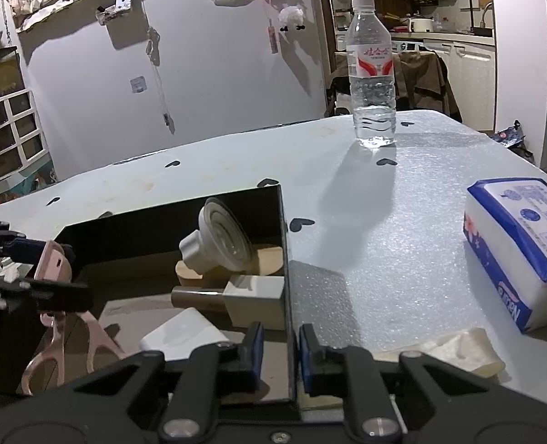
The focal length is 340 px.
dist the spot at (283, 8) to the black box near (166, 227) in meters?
1.041m

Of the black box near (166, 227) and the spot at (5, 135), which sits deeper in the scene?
the spot at (5, 135)

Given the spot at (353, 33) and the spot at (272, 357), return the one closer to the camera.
the spot at (272, 357)

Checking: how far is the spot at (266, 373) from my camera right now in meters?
0.184m

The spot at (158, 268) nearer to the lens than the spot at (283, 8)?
yes

